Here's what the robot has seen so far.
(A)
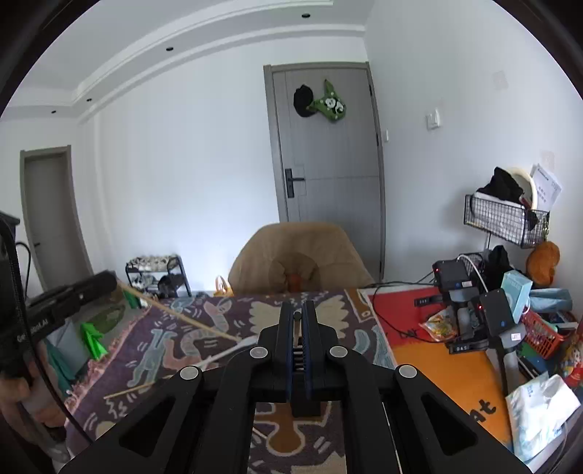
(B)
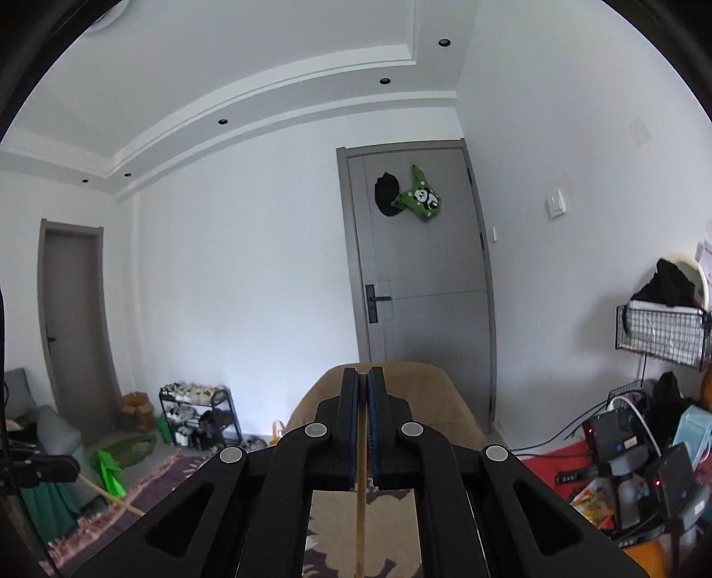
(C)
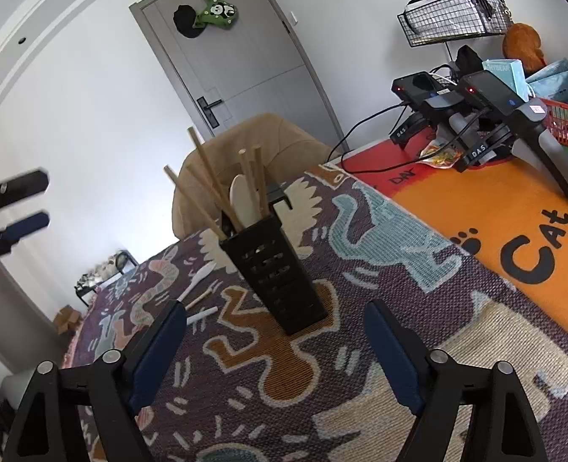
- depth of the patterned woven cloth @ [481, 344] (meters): 0.137
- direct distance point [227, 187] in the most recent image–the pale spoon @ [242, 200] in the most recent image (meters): 0.594
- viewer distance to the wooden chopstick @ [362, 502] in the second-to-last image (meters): 0.115
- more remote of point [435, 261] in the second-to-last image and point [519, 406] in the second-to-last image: point [435, 261] in the second-to-last image
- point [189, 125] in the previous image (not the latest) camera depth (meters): 1.339
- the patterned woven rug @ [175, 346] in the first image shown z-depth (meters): 0.459
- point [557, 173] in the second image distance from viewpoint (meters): 0.687
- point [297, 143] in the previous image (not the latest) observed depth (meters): 1.642
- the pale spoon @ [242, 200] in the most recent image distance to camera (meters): 0.182
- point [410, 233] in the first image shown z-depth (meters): 1.293
